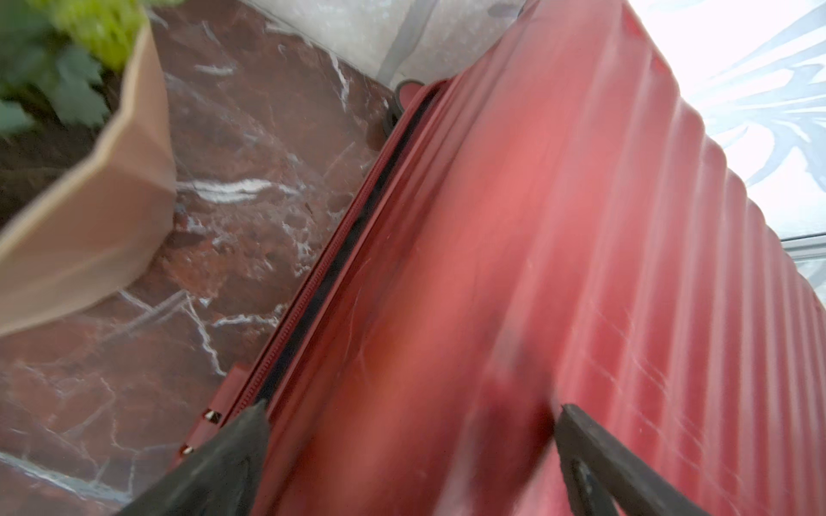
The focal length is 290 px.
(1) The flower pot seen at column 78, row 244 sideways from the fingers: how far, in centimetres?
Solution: Left 11.4 cm
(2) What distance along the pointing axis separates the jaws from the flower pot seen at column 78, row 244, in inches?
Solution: 1.1 in
